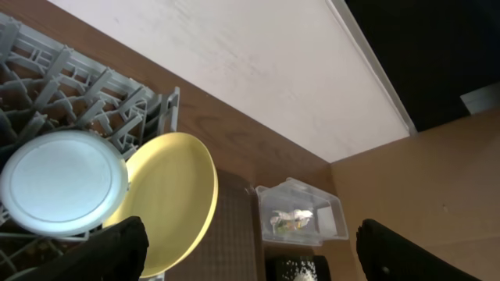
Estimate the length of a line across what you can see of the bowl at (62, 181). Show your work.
Physical span: about 10.4 cm
Opposite edges: (64, 131), (64, 236)
Span in pixels = 236 - 131 = 105 px
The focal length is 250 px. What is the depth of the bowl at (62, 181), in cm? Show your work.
Distance = focal length * physical span / span in pixels = 250 * 10.4 / 105 = 24.8 cm
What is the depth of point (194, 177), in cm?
33.2
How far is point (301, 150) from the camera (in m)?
1.003
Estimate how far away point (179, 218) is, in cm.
31.5
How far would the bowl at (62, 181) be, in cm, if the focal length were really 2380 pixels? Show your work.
Distance = focal length * physical span / span in pixels = 2380 * 10.4 / 105 = 235.7 cm
